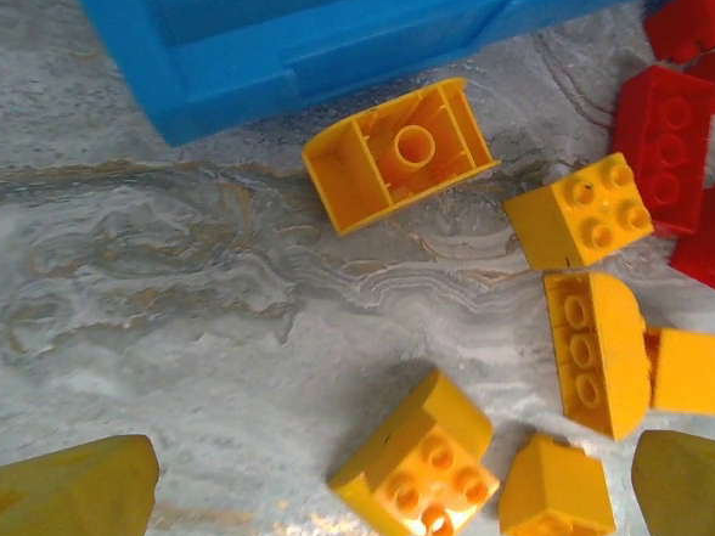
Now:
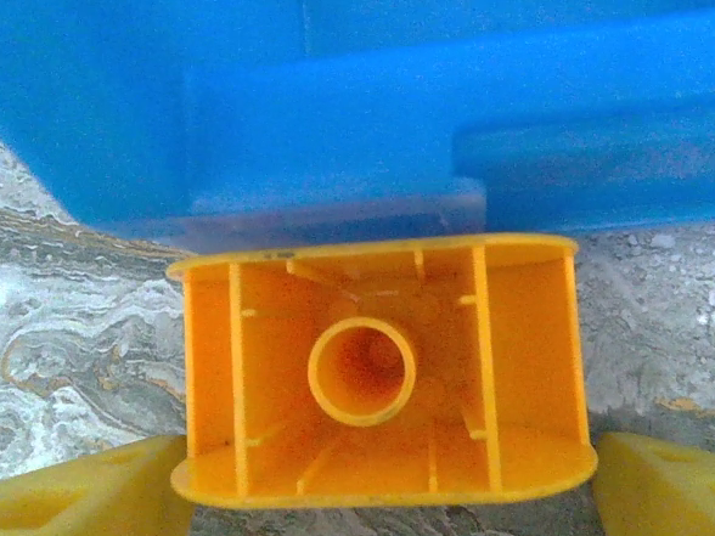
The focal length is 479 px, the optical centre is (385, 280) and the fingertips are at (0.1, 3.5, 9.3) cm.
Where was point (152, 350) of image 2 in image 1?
[132, 228]
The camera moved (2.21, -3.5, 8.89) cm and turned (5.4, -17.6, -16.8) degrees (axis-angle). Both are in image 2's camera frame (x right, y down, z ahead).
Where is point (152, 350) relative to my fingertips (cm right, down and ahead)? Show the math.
In image 1: (132, 228)
Lens distortion: small
Without the rotation = (132, 228) rotated by (-5.4, 17.6, 16.8) degrees = (314, 233)
Disparity in x = 314 - 152 = 162 px
Pixels from centre = 314 - 385 = -71 px
Depth = (focal length × move right - pixels from centre × move ahead) / disparity = (479 × 2.21 - (-71) × 8.89) / 162 = (1058.59 - (-631.19)) / 162 = 1689.78 / 162 = 10.4 cm
Right of the camera = (x - centre x) × depth / focal length = (152 - 385) × 10.4 / 479 = -5.1 cm
Down from the camera = (y - centre y) × depth / focal length = (350 - 280) × 10.4 / 479 = 1.5 cm
From the fingertips = (right, down, depth) - fingertips = (-5.1, 1.5, 10.4) - (0.1, 3.5, 9.3) = (-5.2, -2.0, 1.1) cm
Between the fingers? no
